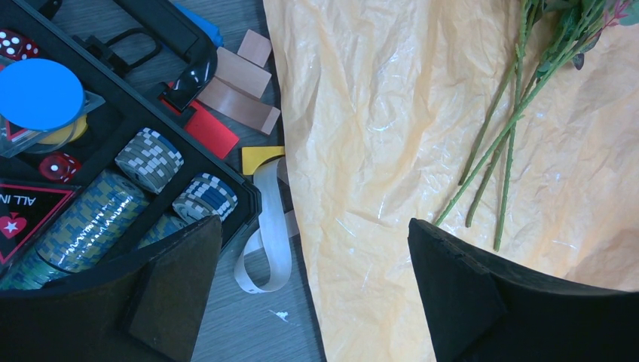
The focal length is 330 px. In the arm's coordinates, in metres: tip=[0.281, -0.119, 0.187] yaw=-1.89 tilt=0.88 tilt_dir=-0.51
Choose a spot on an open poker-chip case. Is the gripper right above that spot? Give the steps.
Open poker-chip case: at (151, 157)
Going straight down, the gripper lands at: (277, 200)
Error right in the image ≈ -0.094 m
Error up in the image ≈ 0.035 m
Image right, in the arm's axes = (cos(yaw), sin(yaw)) = (cos(-1.89), sin(-1.89)) = (-0.314, -0.949)
Image up, in the arm's axes = (-sin(yaw), cos(yaw)) = (0.949, -0.314)
Move = error right × image right + error up × image up = -0.094 × (-0.314, -0.949) + 0.035 × (0.949, -0.314) = (0.063, 0.078) m
Target = tip + move = (0.281, -0.119) + (0.063, 0.078) = (0.344, -0.041) m
Distance to move = √(0.063² + 0.078²) = 0.100 m
Lined up (within 0.02 m)? 0.100 ≥ 0.02, so no
